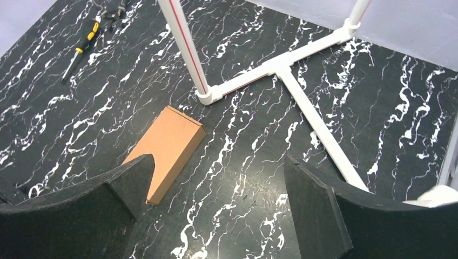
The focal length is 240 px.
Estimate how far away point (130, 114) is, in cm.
55.8
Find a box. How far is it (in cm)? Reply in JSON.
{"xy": [174, 136], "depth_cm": 47.2}
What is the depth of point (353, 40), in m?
0.574
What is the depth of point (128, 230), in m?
0.113
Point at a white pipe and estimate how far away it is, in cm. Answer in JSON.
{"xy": [352, 177], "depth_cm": 43.9}
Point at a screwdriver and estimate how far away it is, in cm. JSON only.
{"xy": [91, 27], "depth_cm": 66.2}
